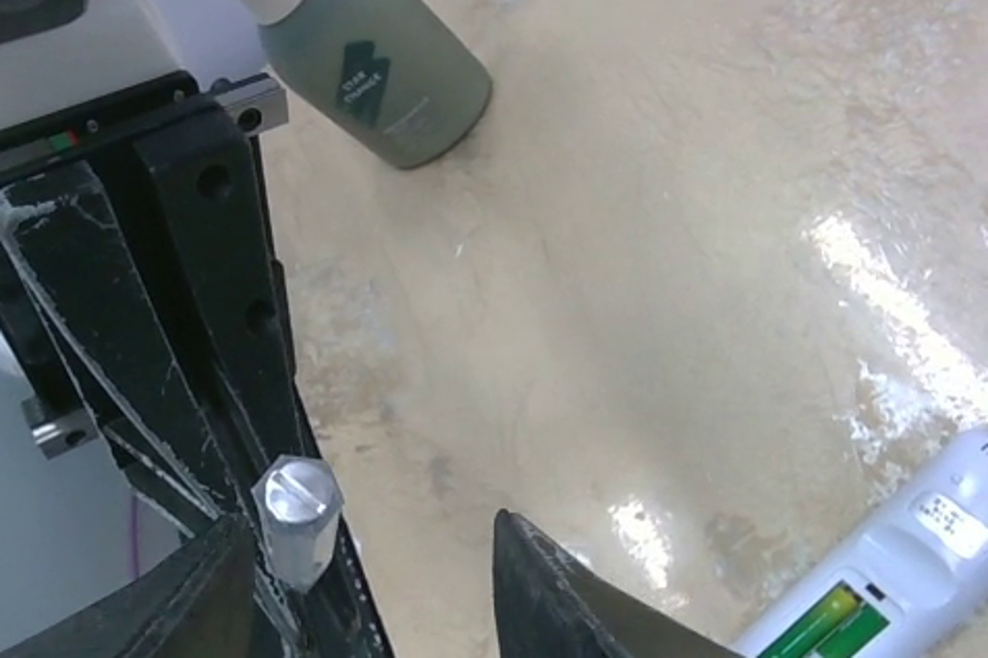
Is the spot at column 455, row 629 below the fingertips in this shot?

yes

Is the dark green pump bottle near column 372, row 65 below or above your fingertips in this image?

above

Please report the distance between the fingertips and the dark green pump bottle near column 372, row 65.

around 35.9 cm

